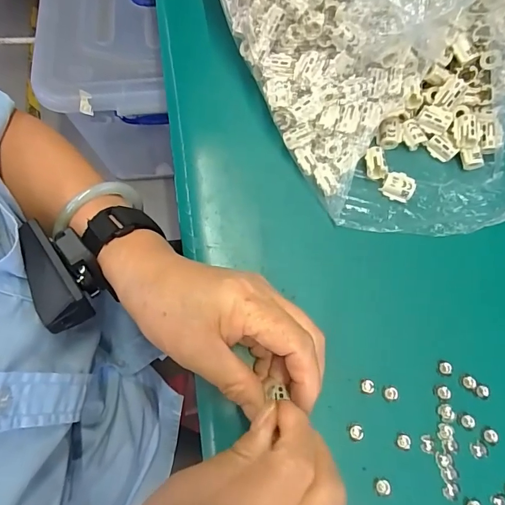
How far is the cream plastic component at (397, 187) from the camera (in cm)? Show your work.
Edge pixels: (384, 179), (412, 195)
Actual size ≈ 2.5 cm
Size in the image = √((412 − 384)² + (195 − 179)²) = 32 px
Focal length ≈ 410 px
Depth = focal length × actual size / size in the image = 410 × 2.5 / 32 = 32.0 cm
